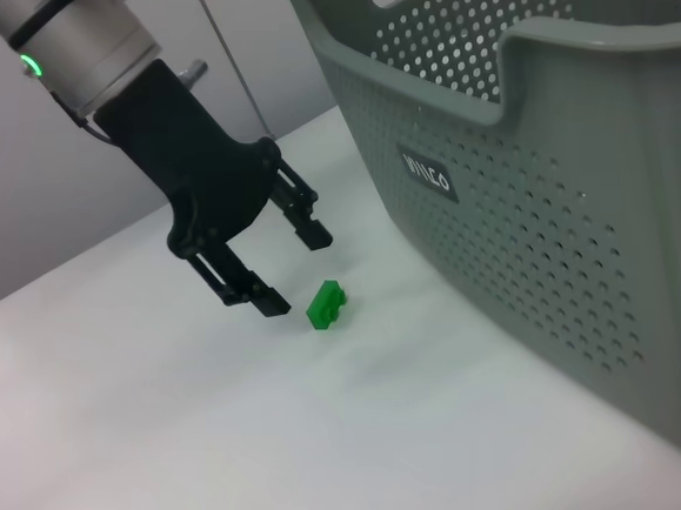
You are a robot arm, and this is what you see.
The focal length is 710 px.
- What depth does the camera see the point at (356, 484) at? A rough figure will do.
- 35 cm.
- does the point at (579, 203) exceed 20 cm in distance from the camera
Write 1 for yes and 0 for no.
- 1
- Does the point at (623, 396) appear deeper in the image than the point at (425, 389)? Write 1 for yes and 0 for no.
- 0
